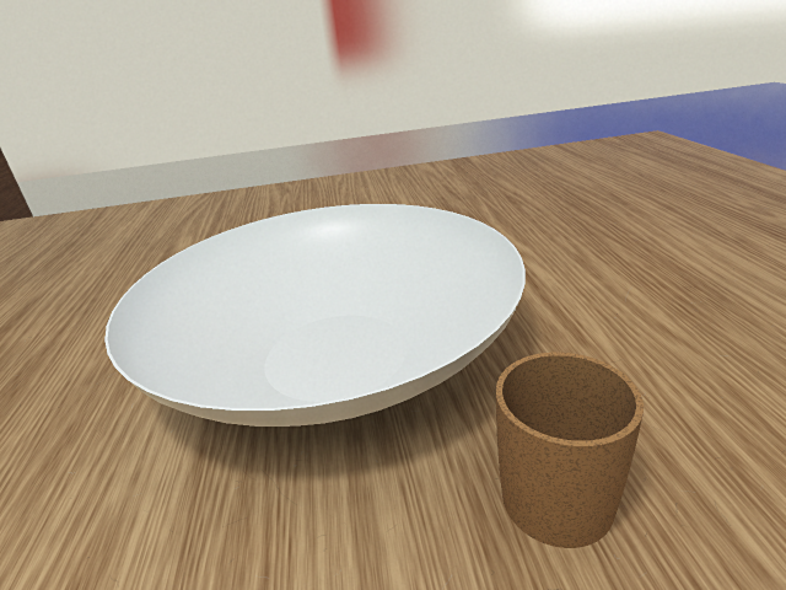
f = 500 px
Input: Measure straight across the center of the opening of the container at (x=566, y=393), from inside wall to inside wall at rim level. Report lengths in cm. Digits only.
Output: 5.1
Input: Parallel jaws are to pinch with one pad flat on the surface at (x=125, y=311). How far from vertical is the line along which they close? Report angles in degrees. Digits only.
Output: 70
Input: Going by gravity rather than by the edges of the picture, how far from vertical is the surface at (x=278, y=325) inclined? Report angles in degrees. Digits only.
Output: 62
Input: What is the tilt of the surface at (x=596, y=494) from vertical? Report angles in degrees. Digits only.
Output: 3
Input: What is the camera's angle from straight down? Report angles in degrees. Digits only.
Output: 61
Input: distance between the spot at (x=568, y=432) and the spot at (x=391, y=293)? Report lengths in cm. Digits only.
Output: 18.4
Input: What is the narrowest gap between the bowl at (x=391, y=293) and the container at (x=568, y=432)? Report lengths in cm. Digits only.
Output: 1.8
